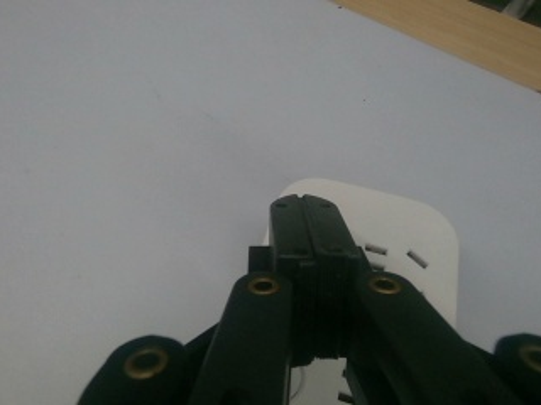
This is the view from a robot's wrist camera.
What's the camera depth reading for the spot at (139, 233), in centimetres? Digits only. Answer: 16.5
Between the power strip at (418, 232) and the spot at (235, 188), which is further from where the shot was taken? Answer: spot at (235, 188)
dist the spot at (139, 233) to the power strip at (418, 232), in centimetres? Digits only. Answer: 11.7
